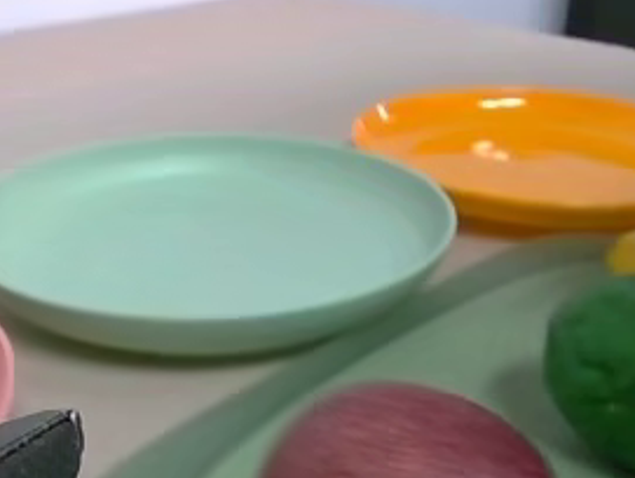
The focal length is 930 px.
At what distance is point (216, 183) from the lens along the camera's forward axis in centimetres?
44.5

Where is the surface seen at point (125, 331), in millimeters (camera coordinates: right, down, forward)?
(-59, 29, 284)

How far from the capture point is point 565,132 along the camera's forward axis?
527 mm

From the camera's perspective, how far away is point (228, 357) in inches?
11.81

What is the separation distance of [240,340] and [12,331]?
81 mm

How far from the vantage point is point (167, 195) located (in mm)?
430

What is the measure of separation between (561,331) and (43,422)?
0.582 ft

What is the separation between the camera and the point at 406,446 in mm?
164

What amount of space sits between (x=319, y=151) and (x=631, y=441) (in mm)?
252

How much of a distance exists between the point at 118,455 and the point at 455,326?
129mm

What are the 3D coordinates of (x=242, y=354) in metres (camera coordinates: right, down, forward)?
(-0.024, 0.038, 0.301)

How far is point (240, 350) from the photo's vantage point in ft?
0.962

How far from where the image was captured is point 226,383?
28.6 centimetres

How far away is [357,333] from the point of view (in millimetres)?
316

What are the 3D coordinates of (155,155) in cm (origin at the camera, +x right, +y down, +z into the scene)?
(-7.8, -3.9, 45.8)

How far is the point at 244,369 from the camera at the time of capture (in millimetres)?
293

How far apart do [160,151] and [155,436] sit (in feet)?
0.744
